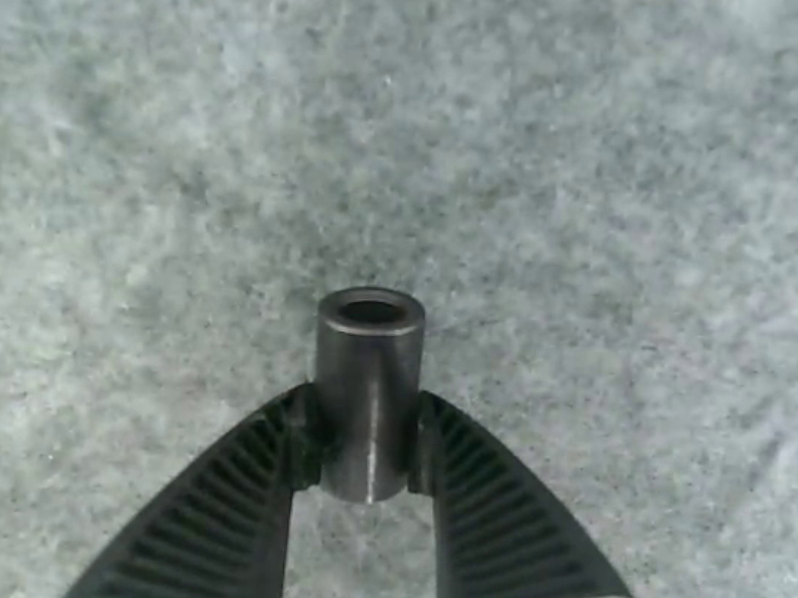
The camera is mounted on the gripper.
Find the true width of the short dark metal sleeve at (370, 335).
approx. 1.8cm
What's the depth to the short dark metal sleeve at (370, 335)?
approx. 10.9cm
How long is it, the short dark metal sleeve at (370, 335)?
approx. 3.9cm
